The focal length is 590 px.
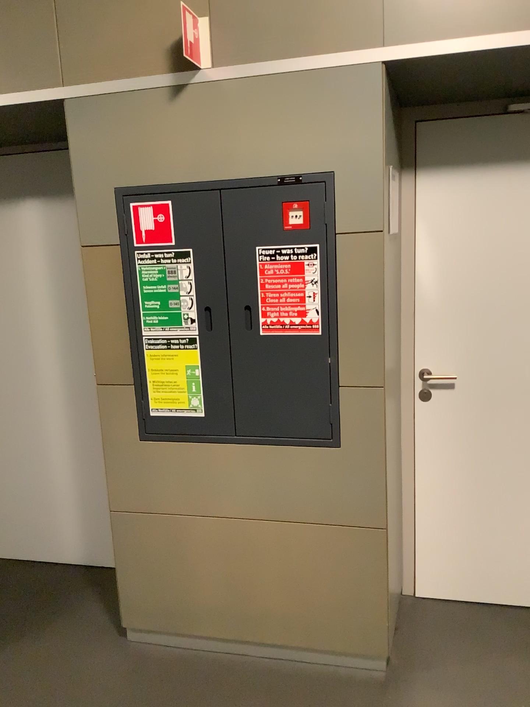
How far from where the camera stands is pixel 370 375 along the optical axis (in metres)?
2.01

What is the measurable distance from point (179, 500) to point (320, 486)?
540mm

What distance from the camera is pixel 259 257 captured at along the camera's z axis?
194 centimetres

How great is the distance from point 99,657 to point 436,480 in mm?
1519

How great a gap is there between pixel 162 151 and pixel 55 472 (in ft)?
5.66

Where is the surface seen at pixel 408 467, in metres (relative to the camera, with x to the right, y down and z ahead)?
(0.61, 0.51, 2.49)

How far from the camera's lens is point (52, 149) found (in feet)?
8.29

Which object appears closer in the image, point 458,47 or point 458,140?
point 458,47

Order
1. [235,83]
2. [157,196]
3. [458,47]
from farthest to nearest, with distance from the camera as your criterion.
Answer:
[157,196] → [235,83] → [458,47]

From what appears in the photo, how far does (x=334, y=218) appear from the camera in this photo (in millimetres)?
1826

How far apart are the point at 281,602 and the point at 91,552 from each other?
1.20 meters

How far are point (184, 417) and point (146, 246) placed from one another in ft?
2.05

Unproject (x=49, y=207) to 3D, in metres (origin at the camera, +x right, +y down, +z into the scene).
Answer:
(-0.96, -0.62, 2.62)

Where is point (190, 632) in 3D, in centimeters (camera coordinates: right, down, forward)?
(-29, 113, 231)

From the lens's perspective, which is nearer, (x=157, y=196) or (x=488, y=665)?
(x=157, y=196)

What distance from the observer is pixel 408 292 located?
235 centimetres

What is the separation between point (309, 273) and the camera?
6.30 feet

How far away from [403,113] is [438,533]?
172 centimetres

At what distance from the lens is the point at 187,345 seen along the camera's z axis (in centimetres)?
206

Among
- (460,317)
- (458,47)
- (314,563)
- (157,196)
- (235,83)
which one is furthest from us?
(460,317)

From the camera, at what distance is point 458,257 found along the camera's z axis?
7.43ft

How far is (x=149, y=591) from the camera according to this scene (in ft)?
7.60

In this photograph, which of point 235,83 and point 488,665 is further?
point 488,665
